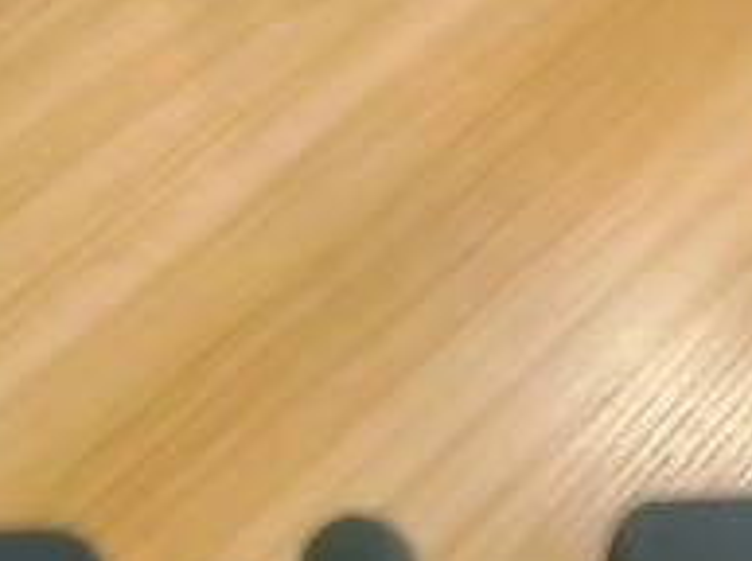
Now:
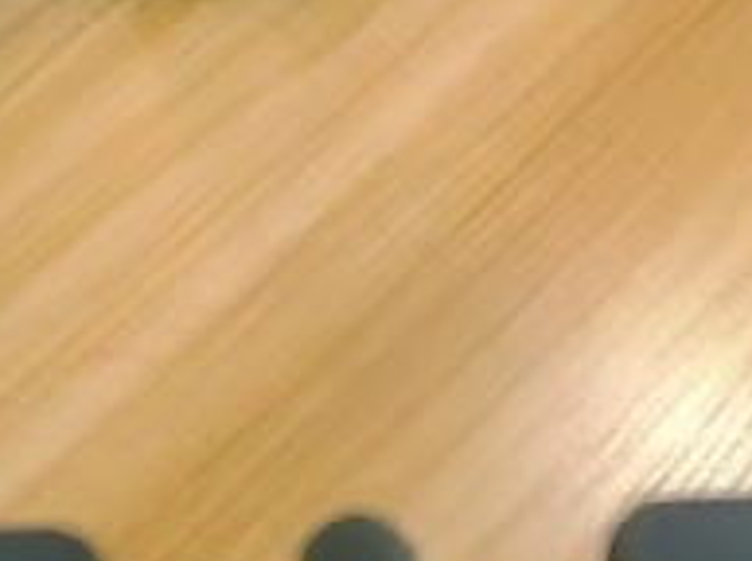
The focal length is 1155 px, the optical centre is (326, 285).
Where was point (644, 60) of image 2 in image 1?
[624, 10]
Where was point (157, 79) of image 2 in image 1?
[171, 11]
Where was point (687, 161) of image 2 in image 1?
[659, 104]
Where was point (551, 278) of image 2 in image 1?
[527, 204]
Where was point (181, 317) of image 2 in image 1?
[184, 226]
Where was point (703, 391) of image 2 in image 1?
[662, 311]
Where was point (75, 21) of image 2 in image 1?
out of view
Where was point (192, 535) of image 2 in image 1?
[187, 421]
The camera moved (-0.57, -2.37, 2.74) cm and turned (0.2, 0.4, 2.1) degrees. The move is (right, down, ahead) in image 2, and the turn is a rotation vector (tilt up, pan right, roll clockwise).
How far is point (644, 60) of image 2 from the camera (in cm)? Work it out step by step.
Match in image 1: (624, 10)
Lens distortion: small
Corrected for the turn = (624, 10) rotated by (-0.2, -0.4, -2.1) degrees = (605, 4)
Parallax in y = 4 - 60 = -56 px
Pixels from centre = 4 - 285 = -281 px
Depth = (focal length * move down - pixels from centre * move ahead) / parallax = (1155 * (-2.37) - (-281) * 2.74) / (-56) = (-2737.35 - (-769.94)) / (-56) = -1967.41 / (-56) = 35.1 cm
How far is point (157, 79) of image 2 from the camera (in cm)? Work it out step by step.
Match in image 1: (171, 11)
Lens distortion: small
Corrected for the turn = (171, 11) rotated by (-0.2, -0.4, -2.1) degrees = (153, 21)
Parallax in y = 21 - 79 = -58 px
Pixels from centre = 21 - 285 = -264 px
Depth = (focal length * move down - pixels from centre * move ahead) / parallax = (1155 * (-2.37) - (-264) * 2.74) / (-58) = (-2737.35 - (-723.36)) / (-58) = -2013.99 / (-58) = 34.7 cm
